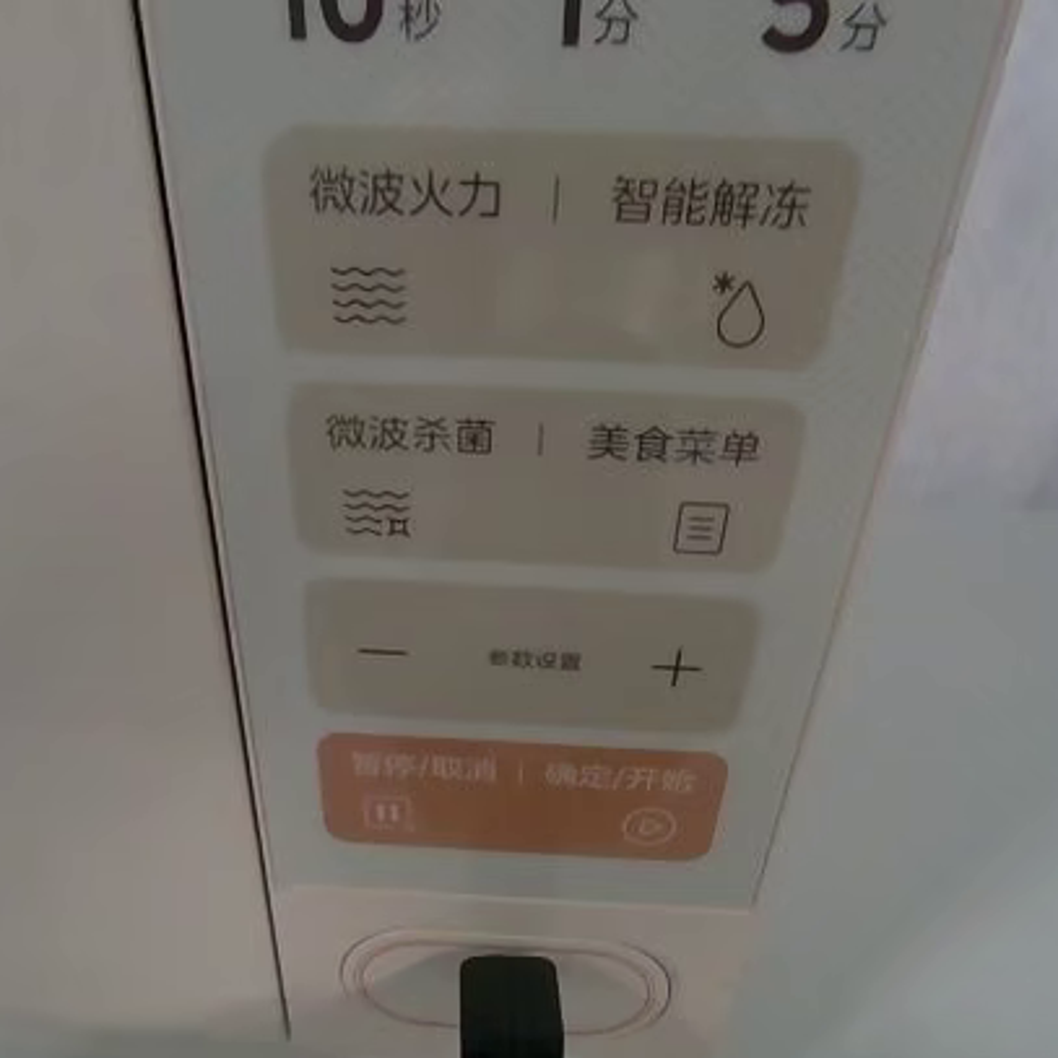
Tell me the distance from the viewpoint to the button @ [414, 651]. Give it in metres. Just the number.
0.135
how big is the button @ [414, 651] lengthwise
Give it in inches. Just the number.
2.2
